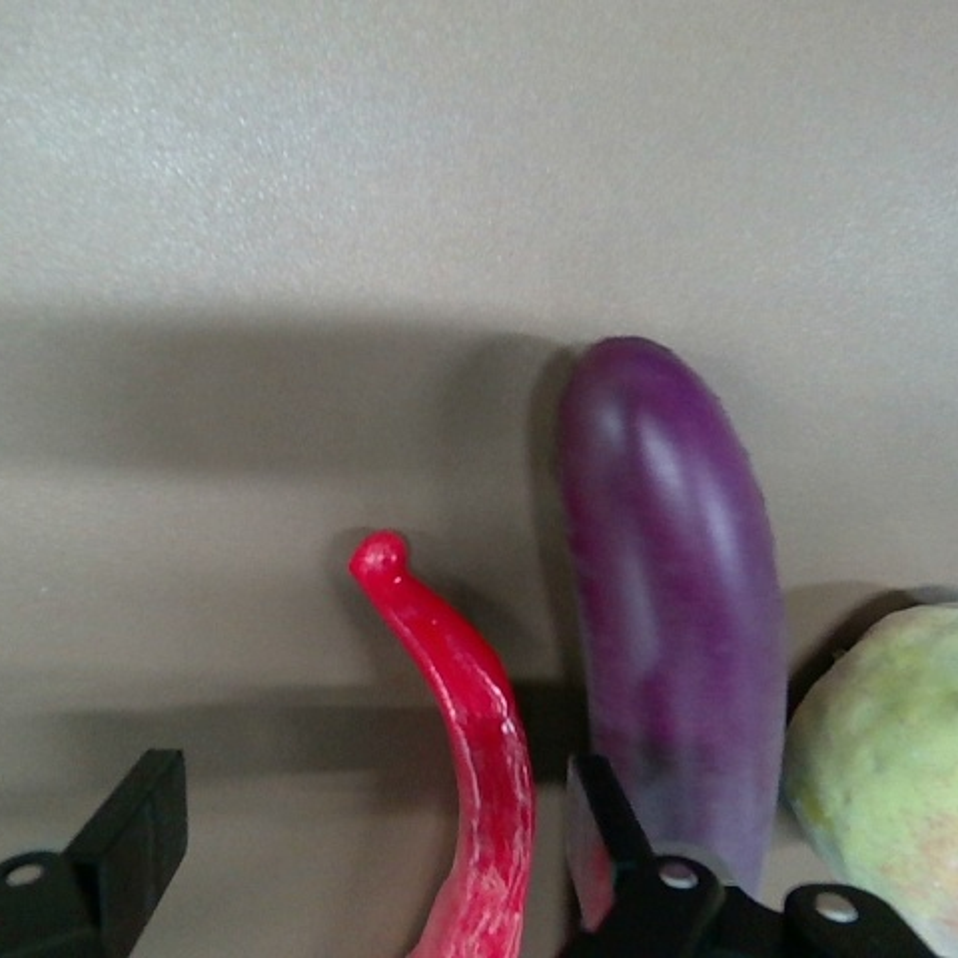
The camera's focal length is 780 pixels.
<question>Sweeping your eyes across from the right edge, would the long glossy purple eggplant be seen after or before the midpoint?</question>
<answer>Before</answer>
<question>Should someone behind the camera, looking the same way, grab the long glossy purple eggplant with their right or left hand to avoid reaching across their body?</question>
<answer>Right</answer>
